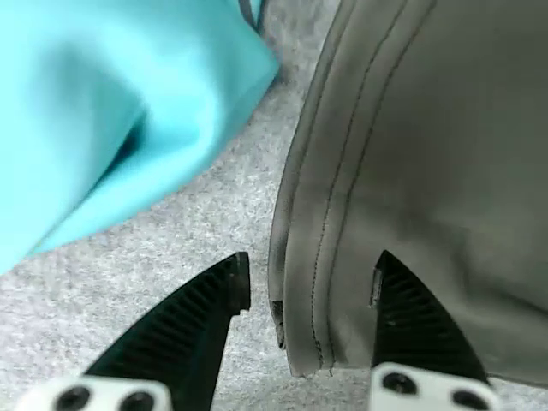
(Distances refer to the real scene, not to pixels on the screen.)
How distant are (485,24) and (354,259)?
0.089 meters

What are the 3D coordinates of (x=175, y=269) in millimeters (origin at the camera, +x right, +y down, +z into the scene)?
(-38, 30, 171)

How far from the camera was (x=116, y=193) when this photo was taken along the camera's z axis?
10.4 cm

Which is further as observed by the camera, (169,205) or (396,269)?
(169,205)

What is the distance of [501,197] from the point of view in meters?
0.143

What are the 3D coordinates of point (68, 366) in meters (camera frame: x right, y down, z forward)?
(-0.107, 0.091, 0.215)

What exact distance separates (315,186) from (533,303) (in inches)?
3.92

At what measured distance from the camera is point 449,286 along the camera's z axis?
0.505 feet

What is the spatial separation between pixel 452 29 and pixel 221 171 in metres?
0.086

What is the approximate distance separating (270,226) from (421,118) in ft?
0.223

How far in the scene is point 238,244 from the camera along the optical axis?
0.533 feet

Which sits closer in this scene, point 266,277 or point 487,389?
point 487,389

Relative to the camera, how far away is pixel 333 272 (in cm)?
15.5

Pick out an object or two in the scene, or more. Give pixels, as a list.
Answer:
- teal shirt (104, 112)

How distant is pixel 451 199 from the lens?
0.144 meters

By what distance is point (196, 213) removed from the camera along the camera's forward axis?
0.154 metres

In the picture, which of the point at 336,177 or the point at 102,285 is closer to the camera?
the point at 336,177

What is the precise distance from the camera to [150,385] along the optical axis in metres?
0.074
